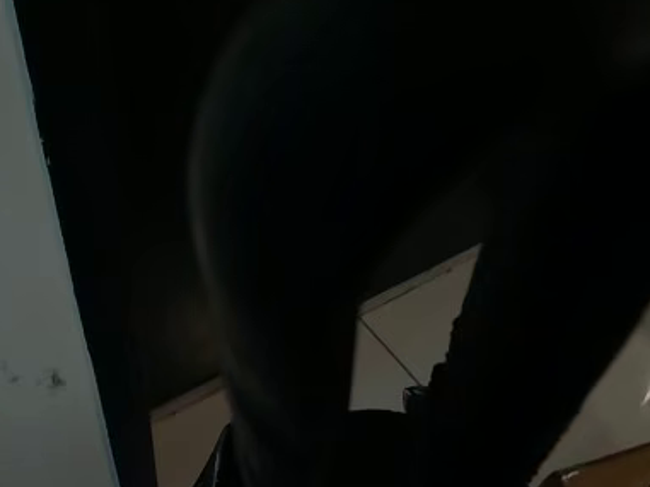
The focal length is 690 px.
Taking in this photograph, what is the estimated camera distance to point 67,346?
1.361 feet

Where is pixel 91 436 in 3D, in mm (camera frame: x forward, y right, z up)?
(504, -177, -147)

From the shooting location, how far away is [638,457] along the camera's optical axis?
0.57 metres

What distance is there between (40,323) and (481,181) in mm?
379

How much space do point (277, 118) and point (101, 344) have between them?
41.9cm

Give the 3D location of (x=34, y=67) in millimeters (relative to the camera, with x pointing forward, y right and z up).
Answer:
(277, -117, 71)

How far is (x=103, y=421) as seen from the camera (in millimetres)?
500

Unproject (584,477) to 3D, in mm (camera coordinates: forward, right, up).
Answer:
(553, 209, -189)

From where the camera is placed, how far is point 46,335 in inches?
15.60

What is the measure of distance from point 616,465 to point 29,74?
52.1 centimetres

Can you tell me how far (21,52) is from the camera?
0.883 feet

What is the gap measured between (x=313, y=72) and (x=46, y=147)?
291mm

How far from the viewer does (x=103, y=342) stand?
435 millimetres

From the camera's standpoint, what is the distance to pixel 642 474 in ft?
1.84

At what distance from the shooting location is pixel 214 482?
0.260ft

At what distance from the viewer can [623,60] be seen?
0.152 ft
